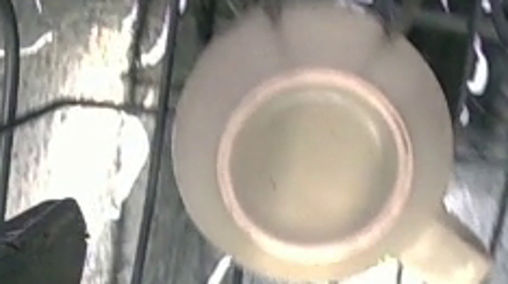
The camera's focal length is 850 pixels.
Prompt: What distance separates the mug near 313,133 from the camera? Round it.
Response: 17 cm

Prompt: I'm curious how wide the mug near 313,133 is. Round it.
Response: 6 cm

